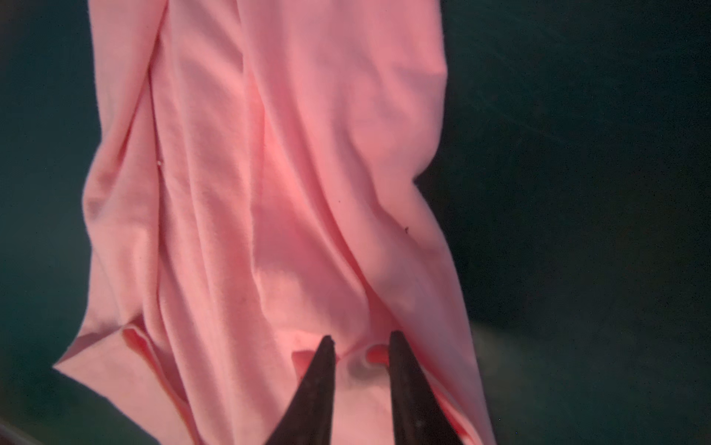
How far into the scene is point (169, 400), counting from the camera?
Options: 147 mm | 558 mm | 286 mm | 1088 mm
147 mm
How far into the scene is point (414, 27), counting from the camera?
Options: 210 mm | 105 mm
105 mm
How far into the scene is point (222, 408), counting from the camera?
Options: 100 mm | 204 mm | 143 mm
143 mm
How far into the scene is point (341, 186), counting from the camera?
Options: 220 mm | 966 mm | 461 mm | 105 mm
105 mm
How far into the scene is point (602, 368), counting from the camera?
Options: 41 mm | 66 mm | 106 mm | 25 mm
106 mm
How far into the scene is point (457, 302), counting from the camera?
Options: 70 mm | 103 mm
103 mm
